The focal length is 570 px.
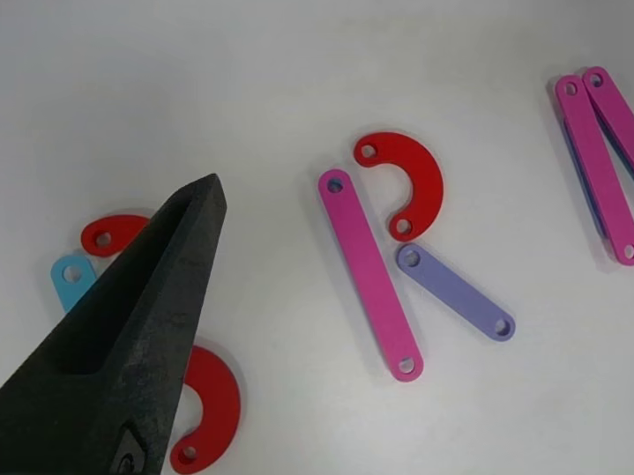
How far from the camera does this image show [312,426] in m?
0.339

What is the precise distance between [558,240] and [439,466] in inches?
6.28

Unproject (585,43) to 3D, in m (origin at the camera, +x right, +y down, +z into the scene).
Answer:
(0.182, -0.132, 0.358)

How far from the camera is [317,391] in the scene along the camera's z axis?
34.0 centimetres

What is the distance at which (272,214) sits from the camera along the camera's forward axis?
0.344 metres

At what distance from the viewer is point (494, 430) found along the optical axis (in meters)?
0.343

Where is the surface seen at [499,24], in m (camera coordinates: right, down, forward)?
(0.120, -0.141, 0.356)

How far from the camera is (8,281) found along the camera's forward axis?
338 millimetres

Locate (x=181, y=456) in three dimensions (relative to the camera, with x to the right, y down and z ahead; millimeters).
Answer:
(-73, 120, 331)

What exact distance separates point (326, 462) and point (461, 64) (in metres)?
0.257

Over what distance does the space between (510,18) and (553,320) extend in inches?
7.89

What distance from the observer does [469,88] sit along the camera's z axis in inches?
13.89

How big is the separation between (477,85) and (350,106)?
0.275ft

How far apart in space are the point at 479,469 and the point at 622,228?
176 millimetres

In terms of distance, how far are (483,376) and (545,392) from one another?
4.3 cm

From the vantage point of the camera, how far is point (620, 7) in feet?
1.182

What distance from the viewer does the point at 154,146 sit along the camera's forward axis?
1.128ft

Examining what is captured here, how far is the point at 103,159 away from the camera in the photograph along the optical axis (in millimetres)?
343
